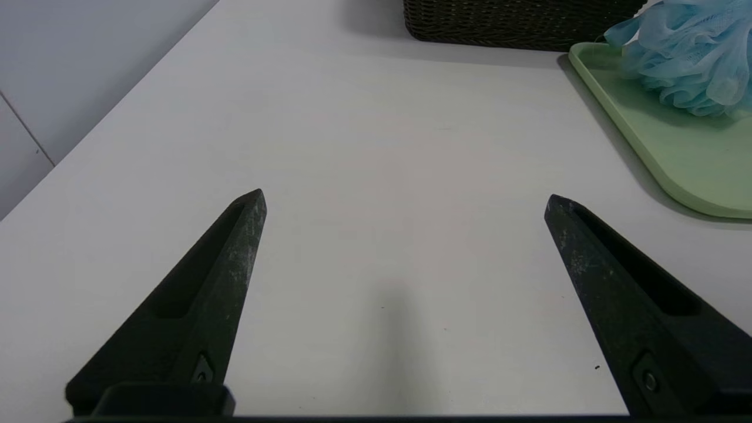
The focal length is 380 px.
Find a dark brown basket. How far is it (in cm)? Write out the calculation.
Pixel: (518, 24)
Edge pixels: (406, 25), (612, 25)
Size in pixels = 612 - 406 = 206 px
Real size ≈ 22.2 cm
Distance = focal length · real size / size in pixels = 380 · 22.2 / 206 = 41.0 cm
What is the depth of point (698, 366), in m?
0.064
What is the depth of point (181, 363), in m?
0.066
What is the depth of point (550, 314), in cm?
19.7
